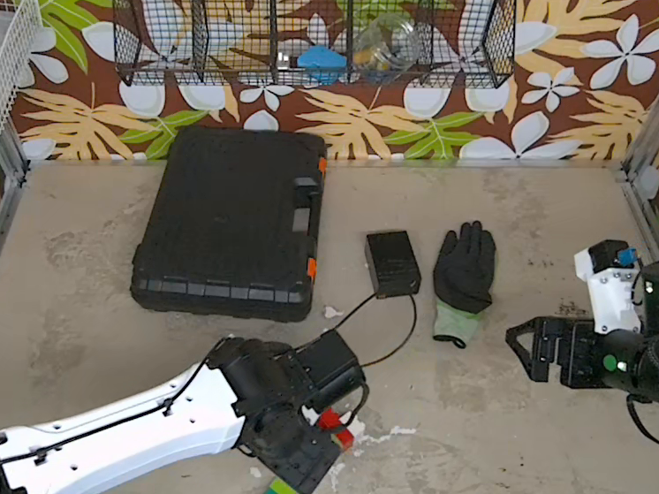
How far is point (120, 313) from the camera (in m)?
1.03
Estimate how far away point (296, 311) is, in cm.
97.1
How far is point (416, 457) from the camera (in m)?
0.88
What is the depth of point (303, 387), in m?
0.60
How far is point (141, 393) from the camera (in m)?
0.51
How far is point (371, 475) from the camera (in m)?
0.87
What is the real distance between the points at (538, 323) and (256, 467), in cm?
43.4
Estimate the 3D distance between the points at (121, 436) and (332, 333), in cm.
23.2
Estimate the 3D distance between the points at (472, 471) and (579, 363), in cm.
31.6
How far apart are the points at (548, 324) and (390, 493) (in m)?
0.36
